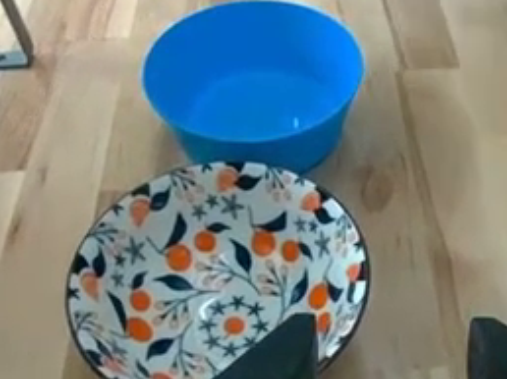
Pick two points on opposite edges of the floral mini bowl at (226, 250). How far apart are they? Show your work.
True span ≈ 11.9 cm
Opposite edges: (69, 318), (361, 236)
Span in the image = √((361 - 69)² + (318 - 236)²) = 303 px
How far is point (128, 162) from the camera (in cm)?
36.6
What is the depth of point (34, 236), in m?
0.334
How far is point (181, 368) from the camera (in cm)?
27.5
